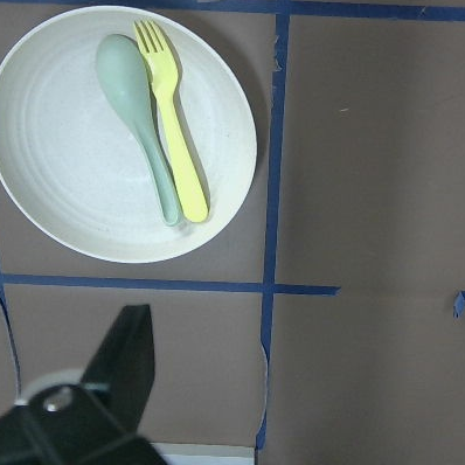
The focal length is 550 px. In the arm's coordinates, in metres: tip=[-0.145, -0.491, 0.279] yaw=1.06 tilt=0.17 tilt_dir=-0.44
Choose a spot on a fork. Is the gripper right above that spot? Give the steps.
Fork: pixel (174, 132)
Going straight down, the gripper lands at: (294, 101)
Offset right in the image ≈ -0.091 m
Offset up in the image ≈ -0.019 m
Image right, in the arm's axes = (cos(yaw), sin(yaw)) = (cos(1.06), sin(1.06)) = (0.489, 0.872)
Image up, in the arm's axes = (-sin(yaw), cos(yaw)) = (-0.872, 0.489)
Move = offset right × image right + offset up × image up = -0.091 × (0.489, 0.872) + (-0.019) × (-0.872, 0.489) = (-0.028, -0.089) m
Goal = tip + move = (-0.145, -0.491) + (-0.028, -0.089) = (-0.173, -0.580) m
Distance to move = √((-0.028)² + (-0.089)²) = 0.093 m
Lined up (within 0.02 m)? 0.093 ≥ 0.02, so no
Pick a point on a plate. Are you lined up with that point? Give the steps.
Plate: pixel (57, 150)
Going straight down, the gripper lands at: (294, 101)
Offset right in the image ≈ -0.186 m
Offset up in the image ≈ -0.034 m
Image right, in the arm's axes = (cos(yaw), sin(yaw)) = (cos(1.06), sin(1.06)) = (0.489, 0.872)
Image up, in the arm's axes = (-sin(yaw), cos(yaw)) = (-0.872, 0.489)
Move = offset right × image right + offset up × image up = -0.186 × (0.489, 0.872) + (-0.034) × (-0.872, 0.489) = (-0.061, -0.179) m
Goal = tip + move = (-0.145, -0.491) + (-0.061, -0.179) = (-0.206, -0.670) m
Distance to move = √((-0.061)² + (-0.179)²) = 0.189 m
Lined up (within 0.02 m)? 0.189 ≥ 0.02, so no
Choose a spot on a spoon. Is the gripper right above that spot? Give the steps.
Spoon: pixel (139, 109)
Going straight down, the gripper lands at: (294, 101)
Offset right in the image ≈ -0.114 m
Offset up in the image ≈ 0.000 m
Image right, in the arm's axes = (cos(yaw), sin(yaw)) = (cos(1.06), sin(1.06)) = (0.489, 0.872)
Image up, in the arm's axes = (-sin(yaw), cos(yaw)) = (-0.872, 0.489)
Move = offset right × image right + offset up × image up = -0.114 × (0.489, 0.872) + 0.000 × (-0.872, 0.489) = (-0.056, -0.099) m
Goal = tip + move = (-0.145, -0.491) + (-0.056, -0.099) = (-0.201, -0.590) m
Distance to move = √((-0.056)² + (-0.099)²) = 0.114 m
Lined up (within 0.02 m)? 0.114 ≥ 0.02, so no
